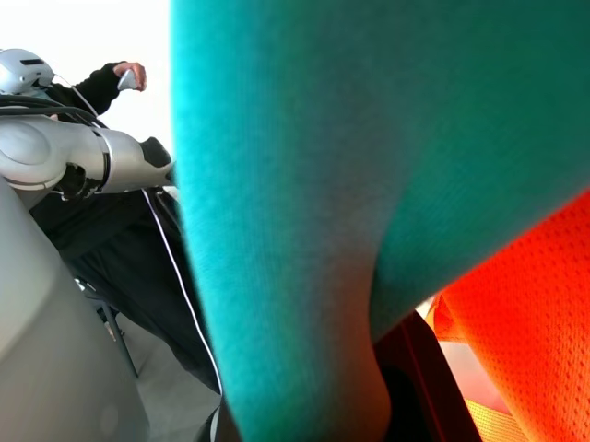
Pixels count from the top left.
> Identify the one closer to the camera: the point at x=18, y=143 or the point at x=445, y=378.
The point at x=445, y=378
> Work out how far the point at x=271, y=302 is from the point at x=401, y=161.
~28 millimetres
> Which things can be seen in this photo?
Teal fabric, orange mesh material, a robot arm, cables, a person
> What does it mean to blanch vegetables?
Boil them briefly, then cool them in iced water
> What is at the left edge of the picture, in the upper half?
It is a pale grey and white robot arm with dark cables running along it.
> Hey, which is nearer the camera, the point at x=86, y=251 or the teal strap at x=295, y=184?
The teal strap at x=295, y=184
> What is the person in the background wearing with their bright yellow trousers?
The trousers are black, not yellow.
